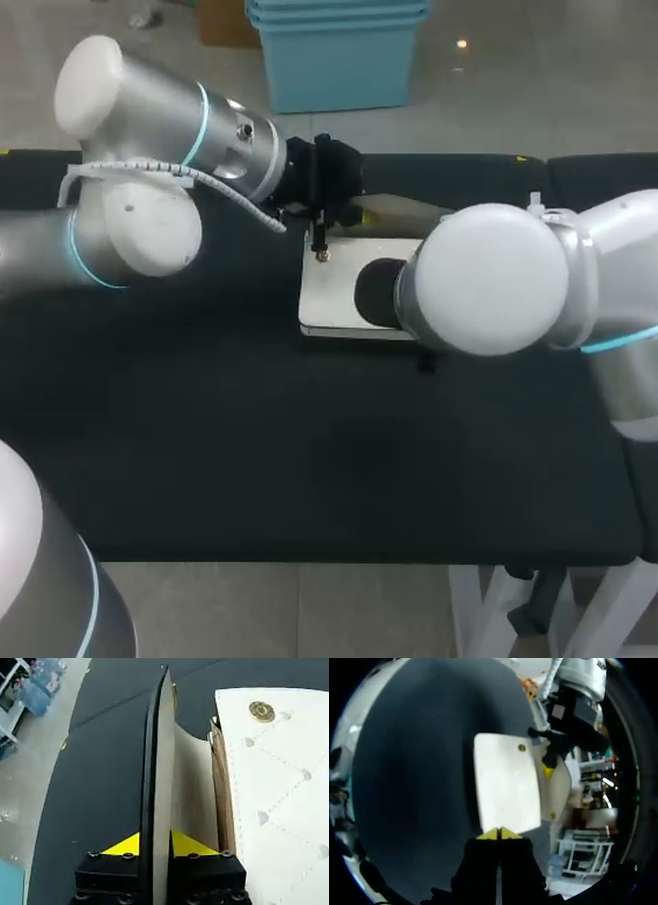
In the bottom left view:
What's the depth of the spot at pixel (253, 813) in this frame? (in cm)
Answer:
12.0
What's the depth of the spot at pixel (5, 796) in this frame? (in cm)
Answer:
229.2
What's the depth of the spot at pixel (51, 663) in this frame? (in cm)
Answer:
300.6
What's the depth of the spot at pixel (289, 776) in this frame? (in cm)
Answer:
12.4
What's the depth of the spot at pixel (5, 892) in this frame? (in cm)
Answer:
129.9
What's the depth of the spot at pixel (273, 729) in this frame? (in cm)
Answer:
14.2
